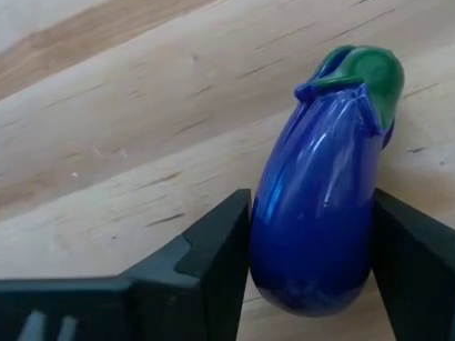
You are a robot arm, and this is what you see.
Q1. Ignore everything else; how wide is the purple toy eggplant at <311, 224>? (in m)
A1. about 0.027m

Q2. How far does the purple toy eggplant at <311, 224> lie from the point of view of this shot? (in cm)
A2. about 8.3cm

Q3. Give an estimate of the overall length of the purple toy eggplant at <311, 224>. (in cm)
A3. about 7.1cm

